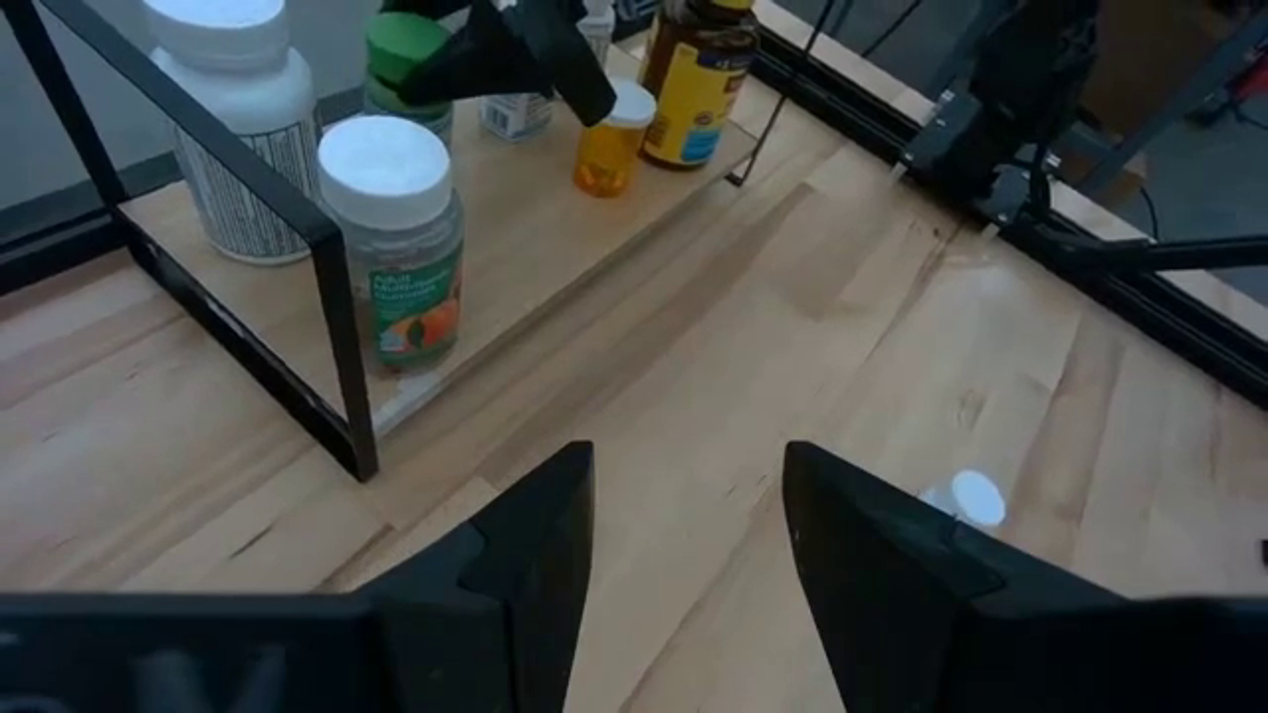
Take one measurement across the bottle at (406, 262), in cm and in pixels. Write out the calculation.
True size ≈ 11.8 cm
Endpoints: (371, 117), (430, 362)
Apparent size = √((430 - 371)² + (362 - 117)²) = 252 px
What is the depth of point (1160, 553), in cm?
46.0
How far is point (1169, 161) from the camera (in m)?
2.800
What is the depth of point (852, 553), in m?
0.081
